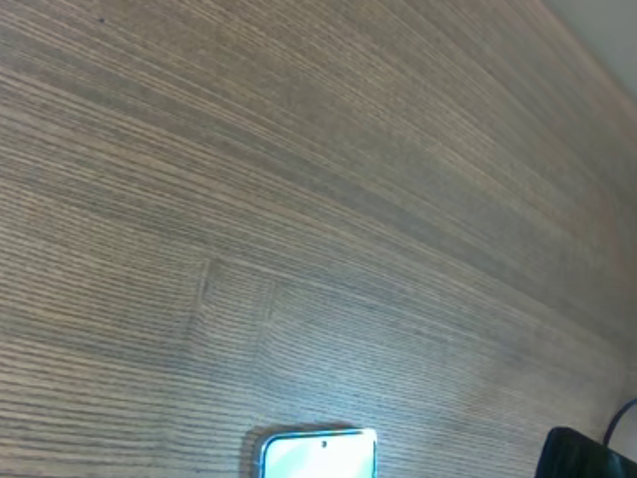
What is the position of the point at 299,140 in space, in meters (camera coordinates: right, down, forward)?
(-0.010, -0.049, 0.282)

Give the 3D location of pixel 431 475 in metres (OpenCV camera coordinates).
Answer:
(0.064, 0.135, 0.324)

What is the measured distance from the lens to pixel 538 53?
0.448 metres

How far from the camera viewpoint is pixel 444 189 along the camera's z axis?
0.355 meters

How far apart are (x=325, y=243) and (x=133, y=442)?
131 mm

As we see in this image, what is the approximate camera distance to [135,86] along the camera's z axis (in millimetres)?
228

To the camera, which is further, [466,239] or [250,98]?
[466,239]

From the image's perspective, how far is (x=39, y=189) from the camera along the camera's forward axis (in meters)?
0.199

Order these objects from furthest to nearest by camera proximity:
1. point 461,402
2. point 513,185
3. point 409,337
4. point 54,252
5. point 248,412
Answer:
point 513,185 → point 461,402 → point 409,337 → point 248,412 → point 54,252

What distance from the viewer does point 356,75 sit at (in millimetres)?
314

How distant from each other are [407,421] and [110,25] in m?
0.247

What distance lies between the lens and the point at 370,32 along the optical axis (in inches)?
12.79

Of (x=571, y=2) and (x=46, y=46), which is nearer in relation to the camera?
(x=46, y=46)

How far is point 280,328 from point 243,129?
9.4cm

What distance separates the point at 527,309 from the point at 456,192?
4.22 inches

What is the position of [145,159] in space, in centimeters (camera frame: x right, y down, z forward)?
(-7.1, -3.2, 22.7)

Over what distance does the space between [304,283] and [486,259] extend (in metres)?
0.154

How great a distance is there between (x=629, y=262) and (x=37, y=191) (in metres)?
0.497

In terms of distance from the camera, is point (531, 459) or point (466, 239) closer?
point (466, 239)

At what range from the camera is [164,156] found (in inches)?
9.19

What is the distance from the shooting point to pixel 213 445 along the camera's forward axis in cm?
23.5

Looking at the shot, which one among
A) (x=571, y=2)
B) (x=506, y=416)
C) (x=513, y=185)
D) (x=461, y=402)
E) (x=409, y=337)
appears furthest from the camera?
(x=571, y=2)

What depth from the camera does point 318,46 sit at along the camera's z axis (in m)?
0.297
